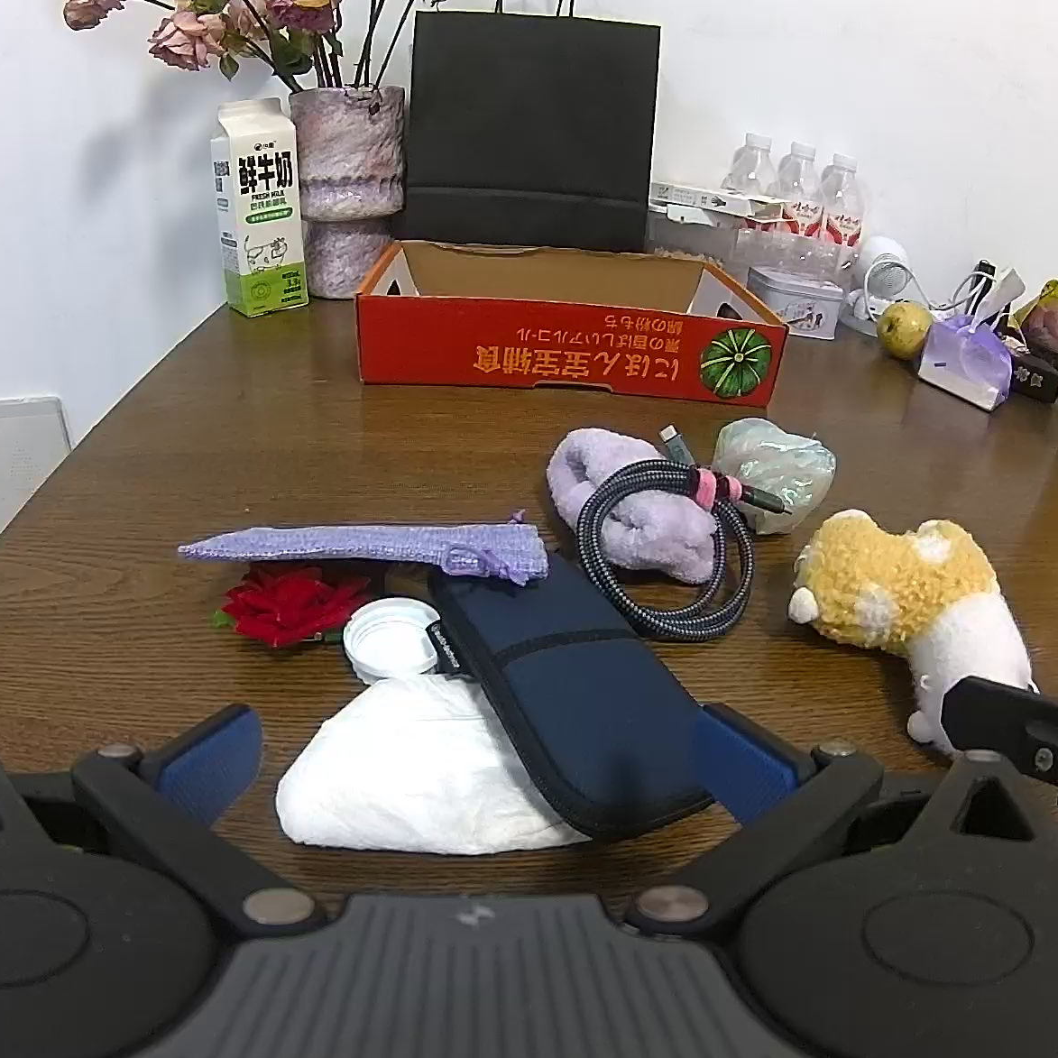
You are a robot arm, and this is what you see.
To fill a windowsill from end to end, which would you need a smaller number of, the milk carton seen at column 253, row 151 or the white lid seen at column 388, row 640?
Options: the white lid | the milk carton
the milk carton

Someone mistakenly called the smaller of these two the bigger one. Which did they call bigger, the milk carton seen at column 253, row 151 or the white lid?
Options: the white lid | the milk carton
the white lid

